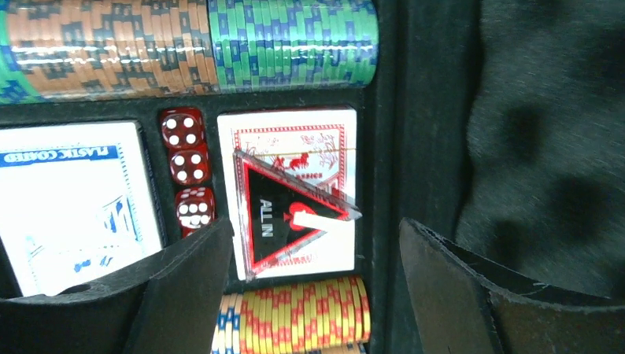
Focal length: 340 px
Can you tell me whether the spot at (538, 232) or the spot at (362, 323) is closer to the camera?
A: the spot at (362, 323)
B: the spot at (538, 232)
Answer: B: the spot at (538, 232)
Guess how far the spot at (339, 193) is from the lens.
A: 8.9 cm
B: 17.8 cm
C: 35.4 cm
D: 70.7 cm
Answer: B: 17.8 cm
The spot at (327, 314) vs the spot at (544, 171), which is nearer the lens?
A: the spot at (327, 314)
B: the spot at (544, 171)
Answer: B: the spot at (544, 171)
Distance of the spot at (185, 315) from the lens?
A: 9.5 cm
B: 17.6 cm
Answer: A: 9.5 cm
Estimate the camera's range to the spot at (586, 7).
A: 4.9 cm
B: 10.6 cm
Answer: B: 10.6 cm
The spot at (185, 315) from the spot at (327, 314), distance?
A: 5.1 cm
B: 22.8 cm
C: 10.8 cm
Answer: C: 10.8 cm
